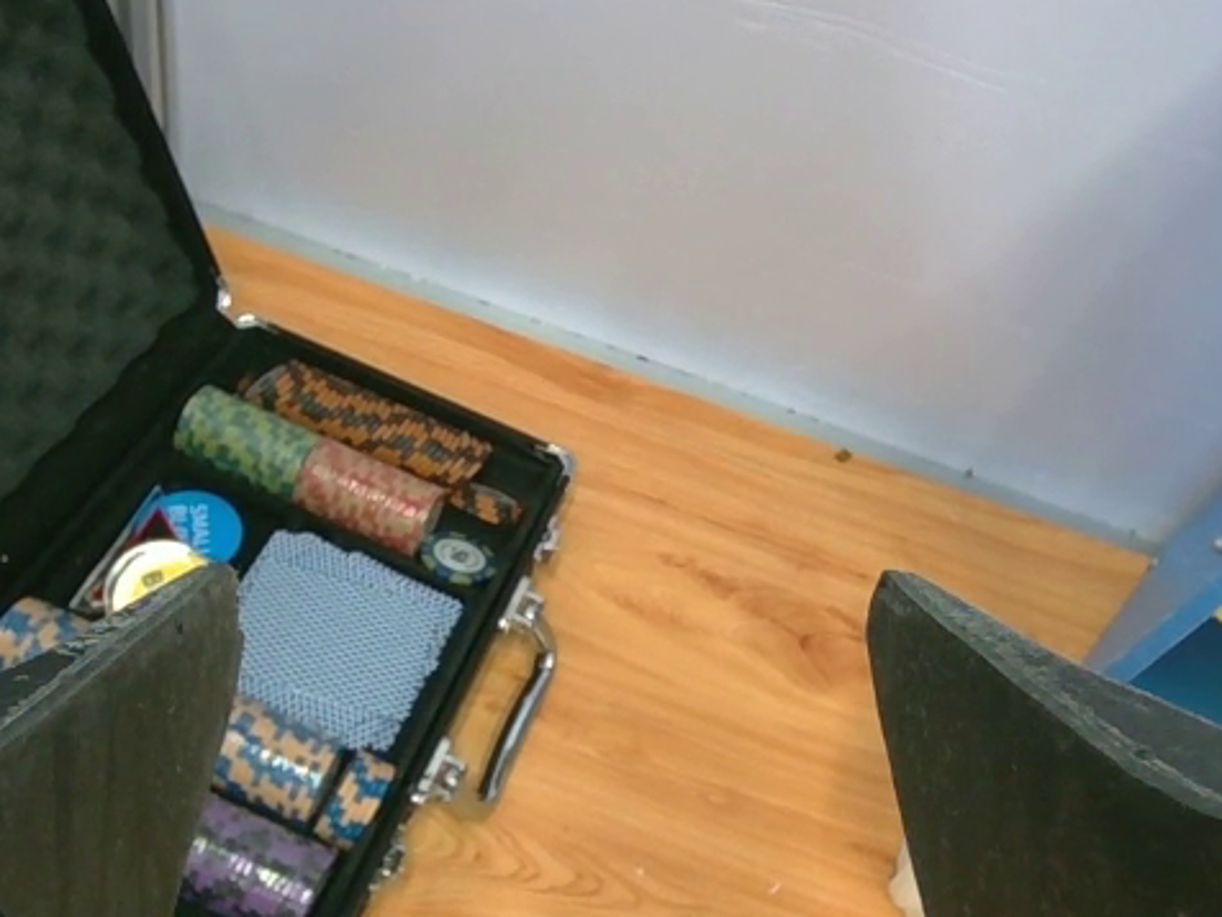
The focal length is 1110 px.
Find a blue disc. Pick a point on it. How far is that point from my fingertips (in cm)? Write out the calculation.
Where the fingertips would meet: at (554, 595), depth: about 14.9 cm
Blue disc: at (201, 512), depth: about 55.0 cm
Ahead = object depth - fingertip depth = 55.0 - 14.9 = 40.1 cm
Right of the fingertips: about -17.9 cm
Down from the fingertips: about 0.6 cm
Total distance = sqrt(ahead^2 + right^2 + down^2) = sqrt(40.1^2 + (-17.9)^2 + 0.6^2) = 43.9 cm
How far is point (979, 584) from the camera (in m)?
0.661
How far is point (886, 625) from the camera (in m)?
0.144
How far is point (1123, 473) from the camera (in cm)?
69.6
